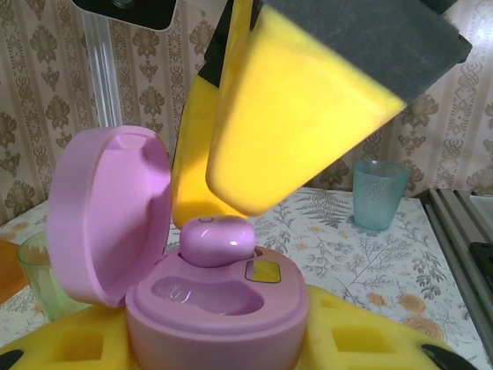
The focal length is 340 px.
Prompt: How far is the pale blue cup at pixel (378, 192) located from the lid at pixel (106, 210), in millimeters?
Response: Roughly 503 mm in a straight line.

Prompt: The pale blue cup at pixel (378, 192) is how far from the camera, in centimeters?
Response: Around 51 cm.

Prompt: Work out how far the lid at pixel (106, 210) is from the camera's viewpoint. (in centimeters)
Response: About 8 cm from the camera.

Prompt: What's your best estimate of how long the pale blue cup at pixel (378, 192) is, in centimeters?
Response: 12 cm or so.

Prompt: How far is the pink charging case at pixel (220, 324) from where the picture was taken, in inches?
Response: The depth is 2 in.

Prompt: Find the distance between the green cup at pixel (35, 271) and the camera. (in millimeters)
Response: I'd say 338 mm.

